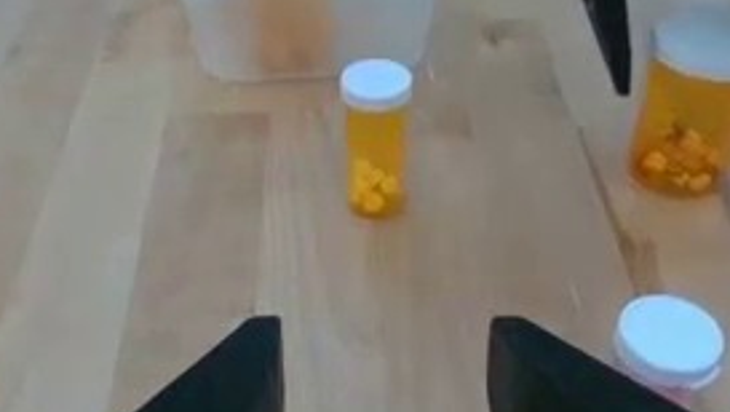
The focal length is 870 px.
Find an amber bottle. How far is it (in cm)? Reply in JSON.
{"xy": [696, 108], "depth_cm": 32.8}
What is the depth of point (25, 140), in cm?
40.1
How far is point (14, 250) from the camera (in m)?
0.347
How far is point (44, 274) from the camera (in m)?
0.336
